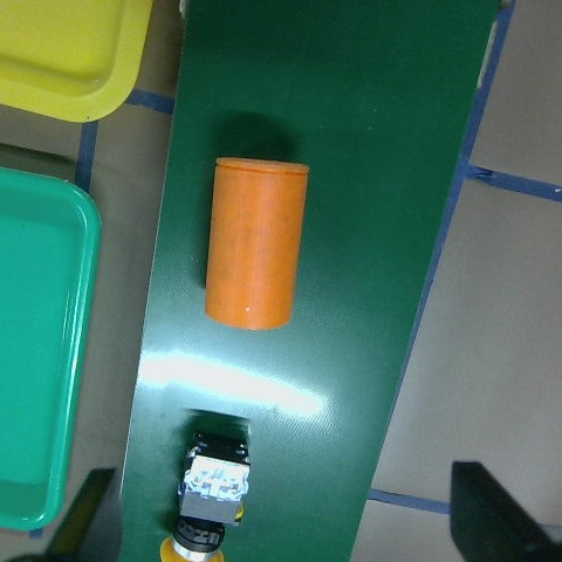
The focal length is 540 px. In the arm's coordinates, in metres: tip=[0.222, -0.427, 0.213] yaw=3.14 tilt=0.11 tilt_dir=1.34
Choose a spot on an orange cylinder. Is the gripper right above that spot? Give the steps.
Orange cylinder: pixel (258, 193)
Going straight down, the gripper lands at: (269, 334)
Error right in the image ≈ -0.005 m
Error up in the image ≈ 0.080 m
Image right, in the arm's axes = (cos(yaw), sin(yaw)) = (cos(3.14), sin(3.14)) = (-1.000, 0.002)
Image up, in the arm's axes = (-sin(yaw), cos(yaw)) = (-0.002, -1.000)
Move = error right * image right + error up * image up = -0.005 * (-1.000, 0.002) + 0.080 * (-0.002, -1.000) = (0.005, -0.080) m
New position = tip + move = (0.222, -0.427) + (0.005, -0.080) = (0.227, -0.507) m
Length of the move = sqrt(0.005^2 + (-0.080)^2) = 0.080 m
Lined up (within 0.02 m)? 0.080 >= 0.02, so no
